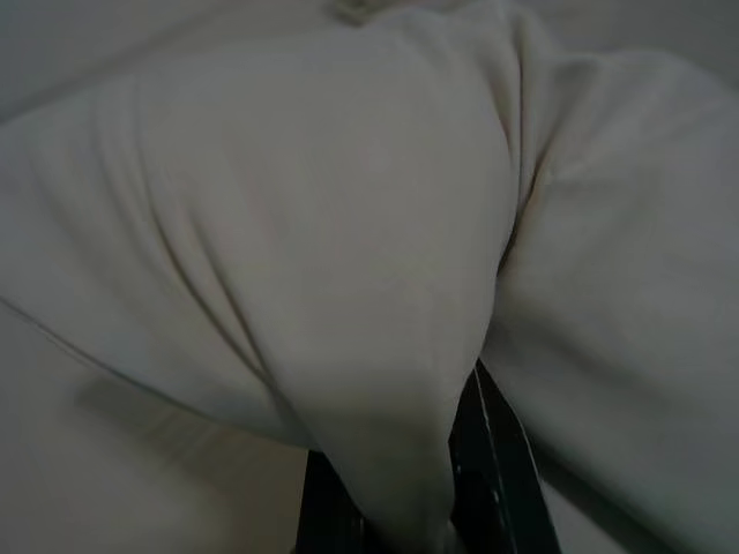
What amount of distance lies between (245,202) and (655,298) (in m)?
0.074

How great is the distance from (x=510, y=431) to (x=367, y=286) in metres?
0.029

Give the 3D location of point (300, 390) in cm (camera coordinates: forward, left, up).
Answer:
(6.3, 1.0, -1.5)

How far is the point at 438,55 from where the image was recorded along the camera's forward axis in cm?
9.8

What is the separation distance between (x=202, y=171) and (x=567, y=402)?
76mm

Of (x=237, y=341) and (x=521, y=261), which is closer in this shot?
(x=237, y=341)

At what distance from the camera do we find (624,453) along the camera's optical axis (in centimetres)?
8.0

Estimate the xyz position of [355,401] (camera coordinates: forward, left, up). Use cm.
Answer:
(6.2, 0.2, -1.7)

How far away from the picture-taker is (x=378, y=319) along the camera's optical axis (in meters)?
0.064

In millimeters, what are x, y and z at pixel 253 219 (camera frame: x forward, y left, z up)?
(72, 18, 9)

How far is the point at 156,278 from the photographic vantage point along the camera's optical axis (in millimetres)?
73

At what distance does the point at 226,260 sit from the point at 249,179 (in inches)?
0.58

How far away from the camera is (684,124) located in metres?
0.105

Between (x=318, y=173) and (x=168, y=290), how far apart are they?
0.029m

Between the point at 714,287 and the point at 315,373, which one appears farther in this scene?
the point at 714,287

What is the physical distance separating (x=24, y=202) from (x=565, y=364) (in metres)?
0.105

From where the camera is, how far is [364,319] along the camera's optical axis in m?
0.064

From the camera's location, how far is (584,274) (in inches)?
3.55

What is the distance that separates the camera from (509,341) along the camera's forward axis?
9.6cm

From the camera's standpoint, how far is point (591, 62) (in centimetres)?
10.9

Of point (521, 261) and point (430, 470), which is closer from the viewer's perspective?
point (430, 470)
